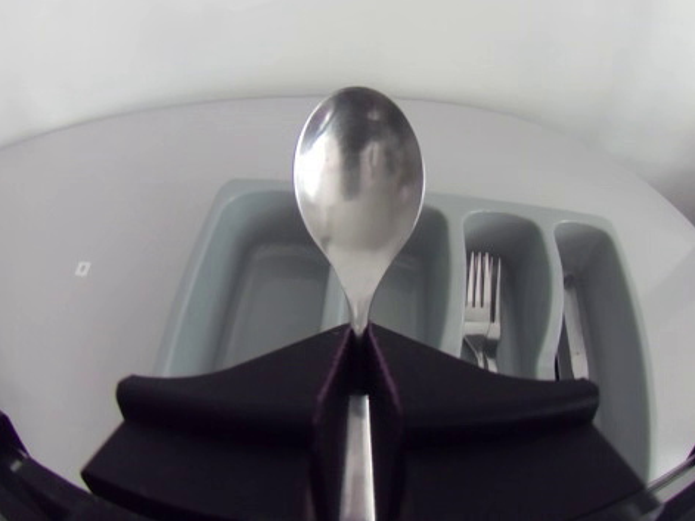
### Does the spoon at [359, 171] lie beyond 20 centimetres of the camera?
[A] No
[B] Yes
A

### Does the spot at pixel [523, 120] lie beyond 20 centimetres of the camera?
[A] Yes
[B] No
A

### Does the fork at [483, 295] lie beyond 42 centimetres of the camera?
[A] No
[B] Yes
A

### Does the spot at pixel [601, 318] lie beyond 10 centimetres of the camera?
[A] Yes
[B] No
A

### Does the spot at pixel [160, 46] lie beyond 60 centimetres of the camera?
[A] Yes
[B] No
B

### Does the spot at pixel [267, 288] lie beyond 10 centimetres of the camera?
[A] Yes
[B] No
A

